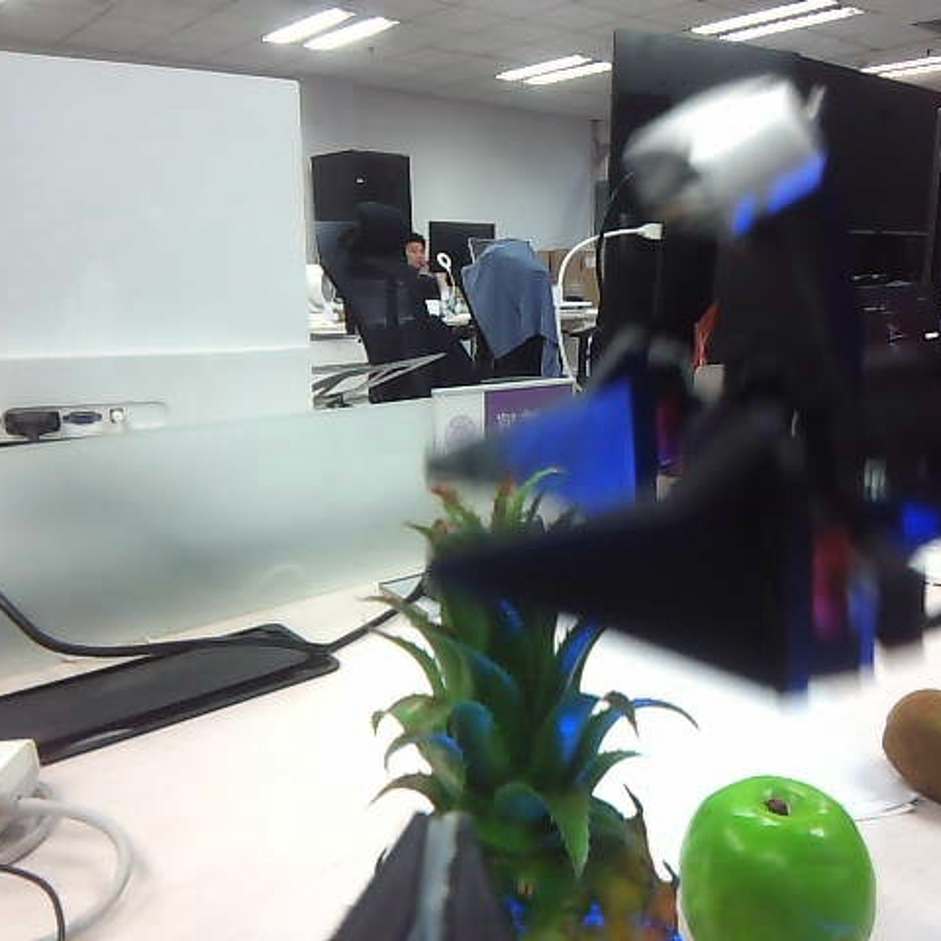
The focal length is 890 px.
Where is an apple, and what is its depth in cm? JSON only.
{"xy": [773, 861], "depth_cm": 34.2}
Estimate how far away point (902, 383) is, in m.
0.23
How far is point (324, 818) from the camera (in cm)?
47.0
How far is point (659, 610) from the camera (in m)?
0.20
